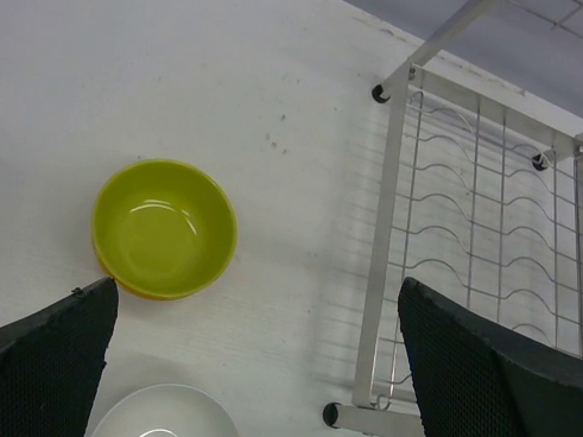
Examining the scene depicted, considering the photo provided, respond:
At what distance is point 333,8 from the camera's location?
602mm

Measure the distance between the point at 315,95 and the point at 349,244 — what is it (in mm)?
181

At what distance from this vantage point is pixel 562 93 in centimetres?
71.4

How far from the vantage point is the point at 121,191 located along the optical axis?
37.0 centimetres

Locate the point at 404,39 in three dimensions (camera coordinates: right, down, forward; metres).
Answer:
(0.152, -0.241, 0.634)

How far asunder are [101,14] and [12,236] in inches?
9.80

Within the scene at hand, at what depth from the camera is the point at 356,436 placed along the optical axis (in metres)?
0.443

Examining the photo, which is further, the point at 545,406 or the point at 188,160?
the point at 188,160

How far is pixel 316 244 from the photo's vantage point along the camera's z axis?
491 millimetres

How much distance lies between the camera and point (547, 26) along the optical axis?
61.4 cm

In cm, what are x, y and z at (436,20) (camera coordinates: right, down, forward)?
(19.3, -26.4, 62.8)

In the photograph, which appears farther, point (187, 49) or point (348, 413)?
point (187, 49)

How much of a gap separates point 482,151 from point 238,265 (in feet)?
1.199

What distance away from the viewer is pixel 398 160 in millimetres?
474

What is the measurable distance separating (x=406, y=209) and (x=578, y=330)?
0.794ft

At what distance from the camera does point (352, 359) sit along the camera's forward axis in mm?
466

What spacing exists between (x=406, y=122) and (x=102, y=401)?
0.455 meters

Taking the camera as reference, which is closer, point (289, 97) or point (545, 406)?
point (545, 406)

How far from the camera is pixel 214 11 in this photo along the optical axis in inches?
20.94

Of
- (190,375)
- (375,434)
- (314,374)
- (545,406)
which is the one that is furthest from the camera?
(314,374)

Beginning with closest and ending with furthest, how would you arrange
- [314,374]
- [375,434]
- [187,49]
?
[375,434] → [314,374] → [187,49]

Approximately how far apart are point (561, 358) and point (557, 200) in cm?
62.3

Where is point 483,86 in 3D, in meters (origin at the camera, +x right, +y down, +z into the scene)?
(0.274, -0.188, 0.669)
